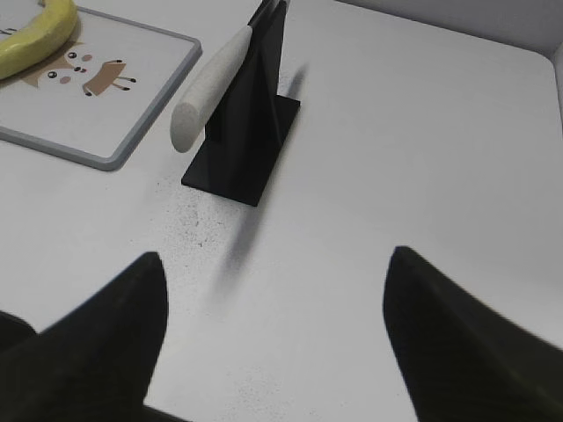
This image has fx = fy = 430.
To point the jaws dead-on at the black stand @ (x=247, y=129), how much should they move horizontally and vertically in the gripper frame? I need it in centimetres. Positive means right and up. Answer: [-2.4, -3.9]
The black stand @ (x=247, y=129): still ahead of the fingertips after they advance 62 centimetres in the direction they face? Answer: No.
